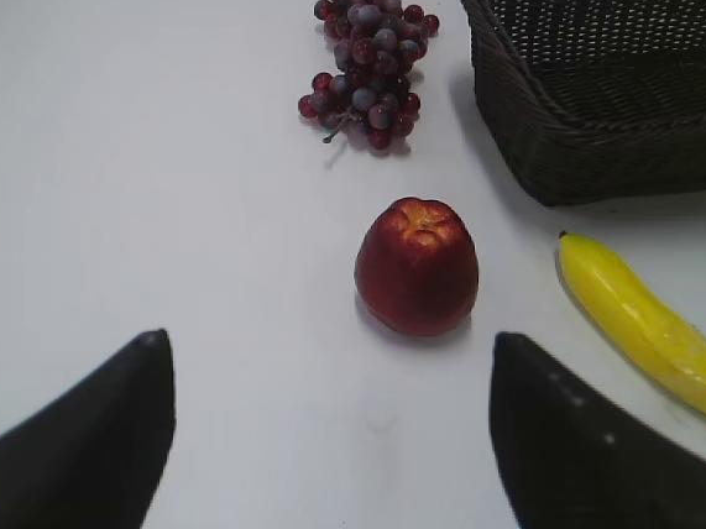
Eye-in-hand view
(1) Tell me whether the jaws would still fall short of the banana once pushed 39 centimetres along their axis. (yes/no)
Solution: No
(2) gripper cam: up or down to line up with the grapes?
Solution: Up
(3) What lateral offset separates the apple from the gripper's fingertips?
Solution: 4.9 centimetres right
